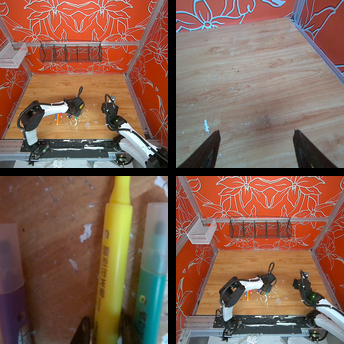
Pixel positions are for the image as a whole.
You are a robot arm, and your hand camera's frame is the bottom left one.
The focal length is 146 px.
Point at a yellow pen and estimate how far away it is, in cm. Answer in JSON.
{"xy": [115, 261], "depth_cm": 7.8}
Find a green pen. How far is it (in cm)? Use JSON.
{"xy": [150, 295], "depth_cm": 8.1}
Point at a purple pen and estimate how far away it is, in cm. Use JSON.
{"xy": [15, 317], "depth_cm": 8.5}
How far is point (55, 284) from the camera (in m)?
0.09
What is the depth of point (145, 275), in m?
0.08
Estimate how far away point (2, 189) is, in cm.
8.7
